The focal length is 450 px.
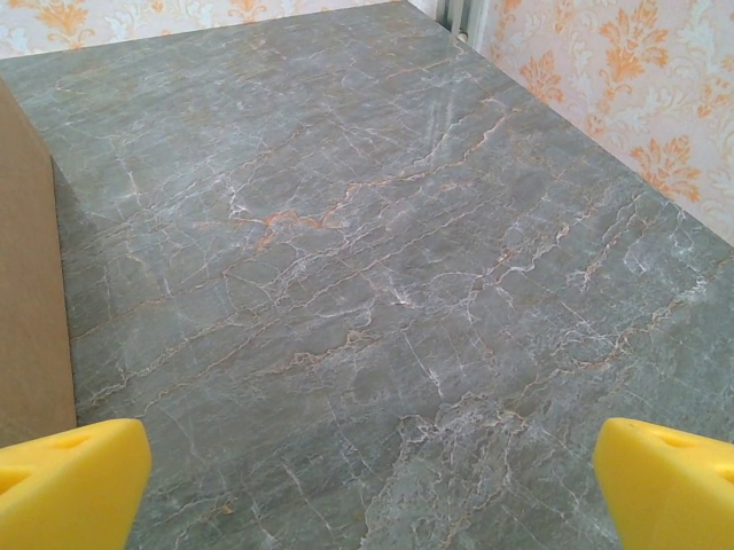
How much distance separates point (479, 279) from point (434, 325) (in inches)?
1.39

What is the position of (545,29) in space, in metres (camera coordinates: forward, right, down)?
(0.375, 0.146, -0.204)

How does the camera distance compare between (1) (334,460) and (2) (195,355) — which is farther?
(2) (195,355)

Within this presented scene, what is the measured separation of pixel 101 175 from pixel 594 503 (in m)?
0.28

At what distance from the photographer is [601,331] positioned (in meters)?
0.19

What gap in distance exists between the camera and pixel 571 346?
7.29 inches

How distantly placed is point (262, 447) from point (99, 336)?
0.09 metres

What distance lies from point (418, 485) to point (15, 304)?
5.74 inches

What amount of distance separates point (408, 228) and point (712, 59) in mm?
212

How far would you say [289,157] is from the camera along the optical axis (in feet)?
0.88

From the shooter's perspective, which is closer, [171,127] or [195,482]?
[195,482]

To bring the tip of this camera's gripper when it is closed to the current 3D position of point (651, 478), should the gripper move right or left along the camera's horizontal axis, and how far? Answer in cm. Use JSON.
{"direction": "right", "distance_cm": 4.8}

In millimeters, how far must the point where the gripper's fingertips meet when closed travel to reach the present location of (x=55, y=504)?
55

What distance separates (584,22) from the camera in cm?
33.7

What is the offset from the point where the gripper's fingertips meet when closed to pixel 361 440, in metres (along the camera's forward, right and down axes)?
(0.066, -0.004, 0.025)

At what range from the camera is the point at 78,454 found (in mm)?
74

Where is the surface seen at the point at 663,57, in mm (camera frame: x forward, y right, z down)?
(288, 190, -139)

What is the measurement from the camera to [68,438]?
0.267ft

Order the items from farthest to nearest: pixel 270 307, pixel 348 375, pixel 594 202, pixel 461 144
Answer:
pixel 461 144
pixel 594 202
pixel 270 307
pixel 348 375

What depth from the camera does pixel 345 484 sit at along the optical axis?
149 millimetres

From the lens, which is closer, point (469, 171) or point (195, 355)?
point (195, 355)

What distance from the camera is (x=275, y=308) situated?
19.5cm

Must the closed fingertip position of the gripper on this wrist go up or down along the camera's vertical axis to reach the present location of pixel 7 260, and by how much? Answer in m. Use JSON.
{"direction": "up", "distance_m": 0.039}

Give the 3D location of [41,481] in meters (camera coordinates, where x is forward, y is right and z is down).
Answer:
(0.066, -0.049, 0.031)

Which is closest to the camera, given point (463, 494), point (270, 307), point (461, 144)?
point (463, 494)

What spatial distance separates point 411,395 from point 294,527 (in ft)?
0.20

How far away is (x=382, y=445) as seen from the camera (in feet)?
0.52
